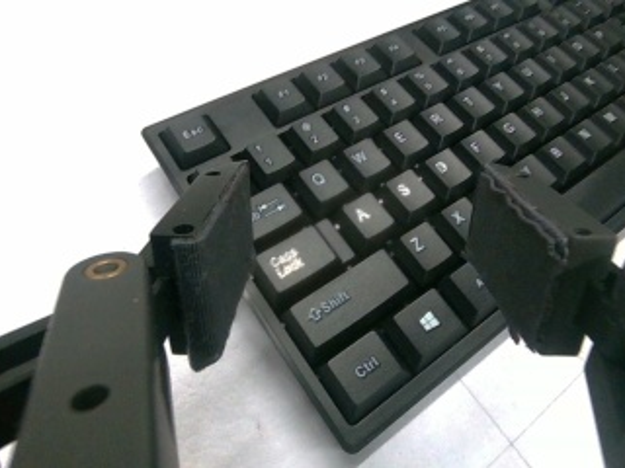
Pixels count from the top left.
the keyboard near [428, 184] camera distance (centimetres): 15
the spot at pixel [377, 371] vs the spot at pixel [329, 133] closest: spot at pixel [377, 371]
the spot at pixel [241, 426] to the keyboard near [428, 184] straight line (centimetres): 10
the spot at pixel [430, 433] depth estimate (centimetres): 13
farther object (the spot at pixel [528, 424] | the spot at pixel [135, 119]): spot at pixel [135, 119]
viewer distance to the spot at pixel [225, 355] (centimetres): 13
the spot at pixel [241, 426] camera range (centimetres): 12
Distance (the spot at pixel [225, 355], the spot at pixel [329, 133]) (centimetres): 8
